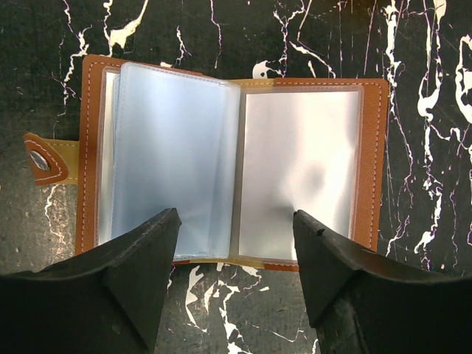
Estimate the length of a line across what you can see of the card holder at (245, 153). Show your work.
True size ~ 15.1 cm
Edge pixels: (79, 153), (381, 178)
Size in pixels = sqrt((381 - 79)**2 + (178 - 153)**2) = 303 px
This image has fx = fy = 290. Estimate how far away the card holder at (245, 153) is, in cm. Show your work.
Depth = focal length * true size / size in pixels = 290 * 15.1 / 303 = 14.5 cm
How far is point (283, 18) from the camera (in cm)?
17.4
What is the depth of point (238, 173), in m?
0.158
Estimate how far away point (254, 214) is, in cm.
15.7
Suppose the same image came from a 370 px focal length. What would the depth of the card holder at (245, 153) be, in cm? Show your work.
Depth = focal length * true size / size in pixels = 370 * 15.1 / 303 = 18.4 cm
